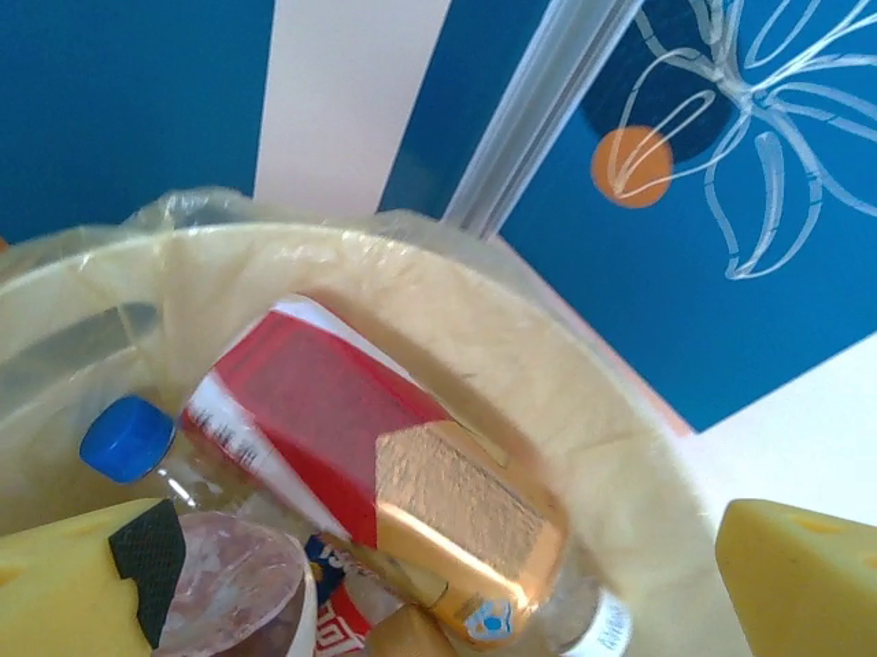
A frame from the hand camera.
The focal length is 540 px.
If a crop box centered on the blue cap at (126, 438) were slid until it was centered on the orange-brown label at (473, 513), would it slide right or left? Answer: Right.
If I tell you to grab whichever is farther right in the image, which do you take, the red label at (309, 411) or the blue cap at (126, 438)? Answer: The red label.
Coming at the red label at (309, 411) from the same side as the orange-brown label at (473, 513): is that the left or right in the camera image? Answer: Right.
